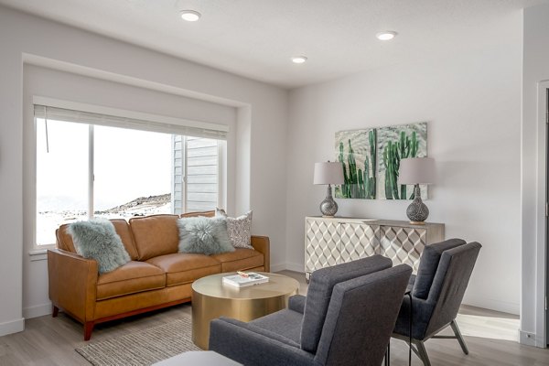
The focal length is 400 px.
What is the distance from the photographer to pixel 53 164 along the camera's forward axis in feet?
12.6

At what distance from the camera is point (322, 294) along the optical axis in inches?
64.9

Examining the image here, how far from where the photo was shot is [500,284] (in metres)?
3.84

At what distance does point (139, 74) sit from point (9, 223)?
72.2 inches

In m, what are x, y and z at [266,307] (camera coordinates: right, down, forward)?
(-0.06, 0.89, 2.82)

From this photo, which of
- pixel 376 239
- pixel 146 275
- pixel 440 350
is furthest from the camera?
pixel 376 239

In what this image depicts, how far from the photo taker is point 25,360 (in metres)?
2.69

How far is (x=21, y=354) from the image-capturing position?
2785 mm

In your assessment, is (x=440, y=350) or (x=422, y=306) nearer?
(x=422, y=306)

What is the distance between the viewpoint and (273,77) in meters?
5.09

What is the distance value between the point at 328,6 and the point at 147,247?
2.82 metres

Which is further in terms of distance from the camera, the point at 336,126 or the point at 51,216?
the point at 336,126

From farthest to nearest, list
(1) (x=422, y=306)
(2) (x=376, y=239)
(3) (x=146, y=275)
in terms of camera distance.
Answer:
(2) (x=376, y=239) → (3) (x=146, y=275) → (1) (x=422, y=306)

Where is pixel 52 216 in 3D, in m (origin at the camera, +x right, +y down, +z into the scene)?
(-2.17, 0.33, 3.86)

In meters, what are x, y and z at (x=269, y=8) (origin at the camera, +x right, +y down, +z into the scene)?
(-0.04, -1.38, 3.13)

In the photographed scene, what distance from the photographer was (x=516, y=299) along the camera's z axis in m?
3.74

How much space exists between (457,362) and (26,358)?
2.97 m

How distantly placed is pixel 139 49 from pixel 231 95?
1.26 meters

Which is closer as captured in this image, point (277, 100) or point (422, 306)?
point (422, 306)

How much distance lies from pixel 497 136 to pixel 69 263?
4.06 metres

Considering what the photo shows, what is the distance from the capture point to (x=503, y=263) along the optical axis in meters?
3.83

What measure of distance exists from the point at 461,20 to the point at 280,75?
2.26m

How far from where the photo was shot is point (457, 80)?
4.13 meters
